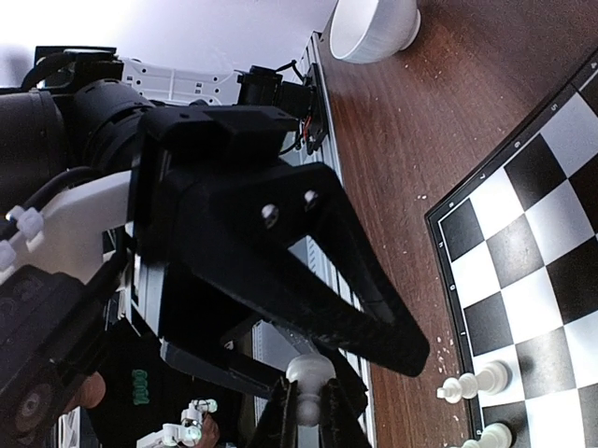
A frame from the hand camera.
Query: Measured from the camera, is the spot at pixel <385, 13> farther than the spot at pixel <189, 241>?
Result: Yes.
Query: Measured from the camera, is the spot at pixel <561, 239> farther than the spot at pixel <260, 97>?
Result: No.
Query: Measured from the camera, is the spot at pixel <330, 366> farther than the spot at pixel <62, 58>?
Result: No.
